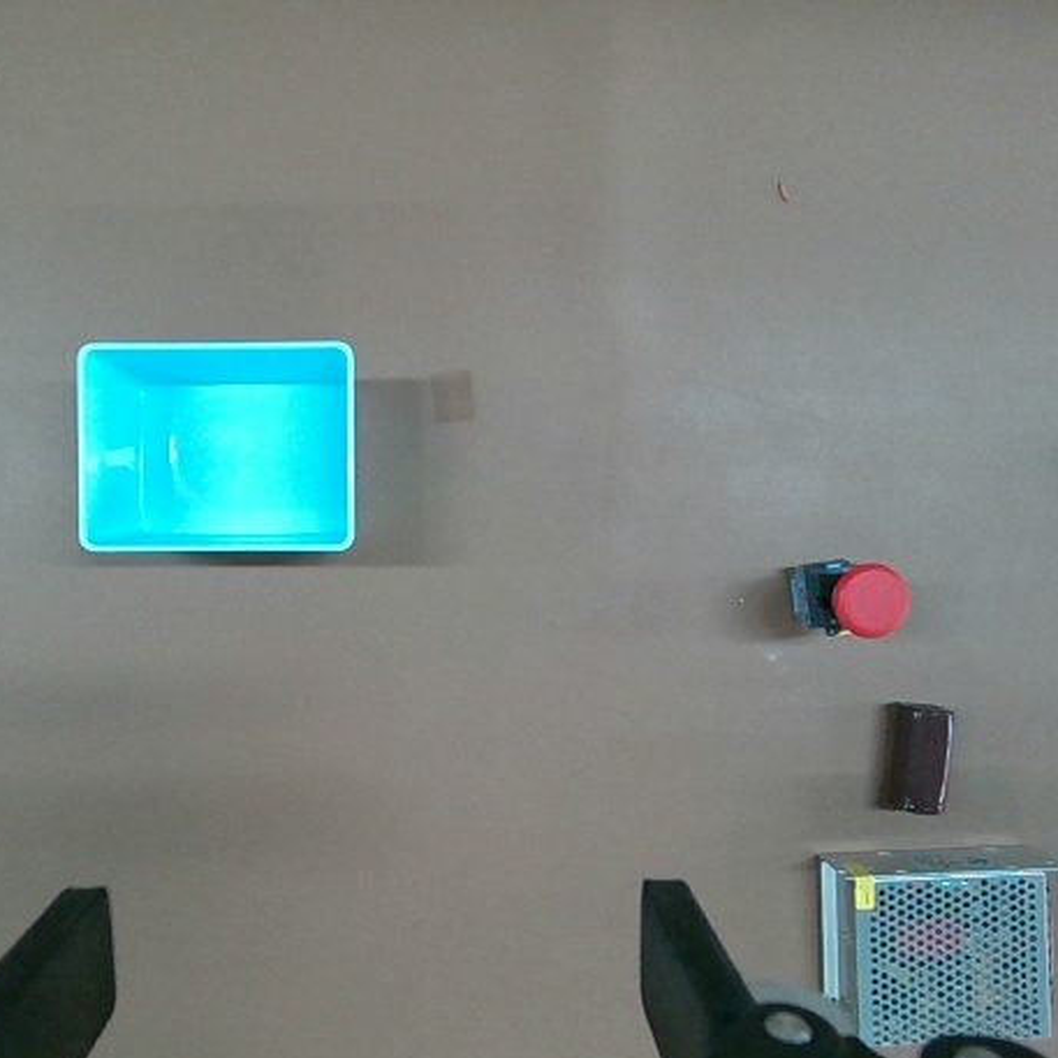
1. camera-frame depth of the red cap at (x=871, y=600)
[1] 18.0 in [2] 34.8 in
1
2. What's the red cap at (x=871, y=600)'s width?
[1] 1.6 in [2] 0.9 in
1
